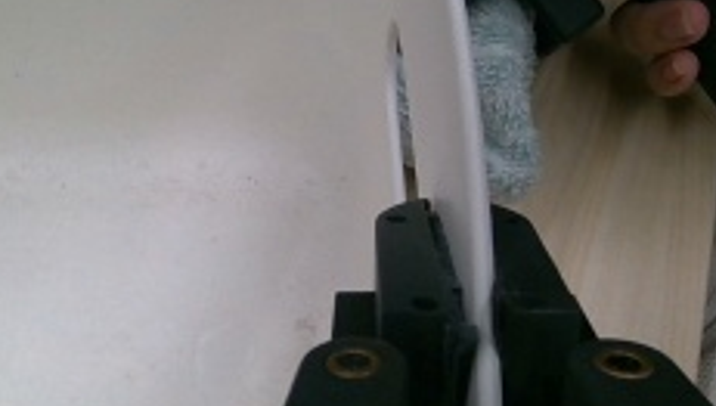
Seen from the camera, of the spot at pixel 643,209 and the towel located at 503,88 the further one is the spot at pixel 643,209.
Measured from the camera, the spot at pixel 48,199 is two hundred forty-two millimetres away.
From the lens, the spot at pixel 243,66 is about two hundred twenty-one millimetres away.
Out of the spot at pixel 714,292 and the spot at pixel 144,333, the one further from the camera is the spot at pixel 714,292.
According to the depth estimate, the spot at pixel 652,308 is two hundred twenty-five millimetres from the camera.
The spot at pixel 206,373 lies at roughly two hundred twelve millimetres from the camera.
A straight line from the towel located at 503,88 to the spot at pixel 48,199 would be one hundred sixty-two millimetres long.
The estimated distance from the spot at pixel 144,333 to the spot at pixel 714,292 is two hundred twenty millimetres.
